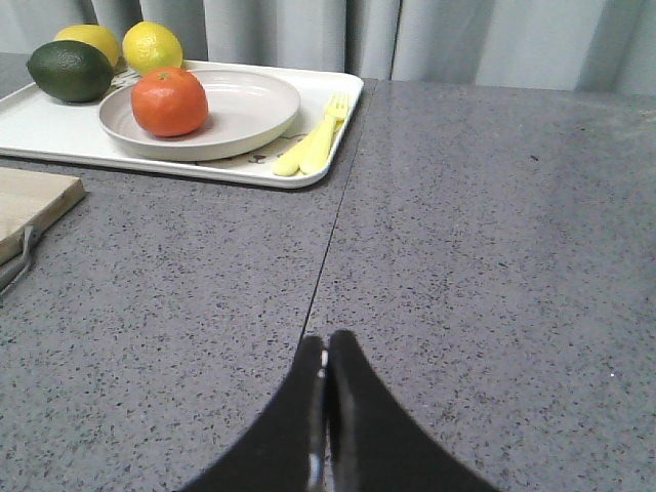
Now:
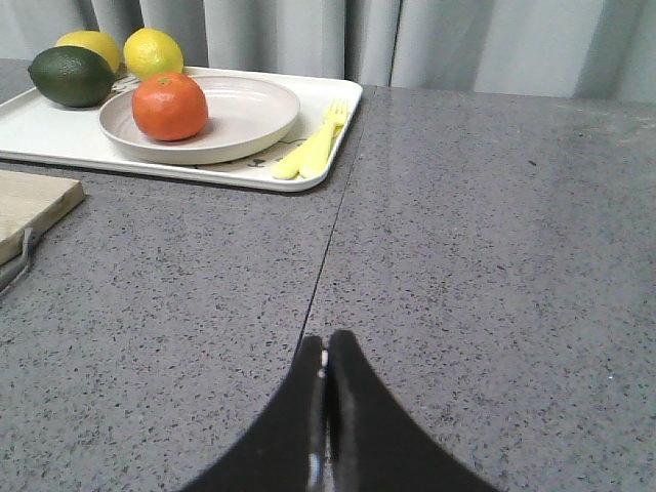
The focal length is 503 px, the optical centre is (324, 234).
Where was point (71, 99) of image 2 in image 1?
[70, 95]
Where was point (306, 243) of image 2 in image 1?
[307, 240]
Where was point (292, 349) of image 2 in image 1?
[293, 347]
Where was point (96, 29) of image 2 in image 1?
[95, 22]
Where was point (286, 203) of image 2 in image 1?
[287, 200]
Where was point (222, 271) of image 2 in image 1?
[223, 269]
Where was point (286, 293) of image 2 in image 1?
[287, 291]
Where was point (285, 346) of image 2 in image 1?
[286, 345]
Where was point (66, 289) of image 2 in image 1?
[67, 288]
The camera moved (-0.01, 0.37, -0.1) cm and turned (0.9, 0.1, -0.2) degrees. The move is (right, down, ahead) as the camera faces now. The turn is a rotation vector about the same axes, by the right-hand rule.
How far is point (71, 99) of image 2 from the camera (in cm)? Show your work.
In image 1: (70, 95)
Lens distortion: small
Without the rotation = (70, 95) rotated by (-0.9, -0.1, 0.2) degrees = (70, 102)
Parallax in y = 102 - 99 = 3 px, too small to triangulate
Estimated depth ≈ 56.1 cm
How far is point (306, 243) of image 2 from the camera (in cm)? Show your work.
In image 1: (307, 240)
Lens distortion: small
Without the rotation = (307, 240) rotated by (-0.9, -0.1, 0.2) degrees = (306, 248)
Parallax in y = 248 - 243 = 5 px, too small to triangulate
Estimated depth ≈ 37.9 cm
